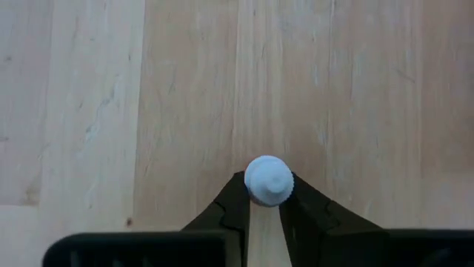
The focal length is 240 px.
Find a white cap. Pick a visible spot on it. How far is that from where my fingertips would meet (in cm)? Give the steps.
Where the fingertips would meet: pixel (261, 177), depth ≈ 11.0 cm
White cap: pixel (269, 175), depth ≈ 7.9 cm
Ahead = object depth − fingertip depth = 7.9 − 11.0 = -3.1 cm
Right of the fingertips ≈ 0.0 cm
Down from the fingertips ≈ -0.6 cm
Distance = √(ahead² + right² + down²) = √((-3.1)² + 0.0² + (-0.6)²) = 3.2 cm
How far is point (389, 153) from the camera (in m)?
0.121
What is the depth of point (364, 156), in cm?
12.1
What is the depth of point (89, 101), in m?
0.124
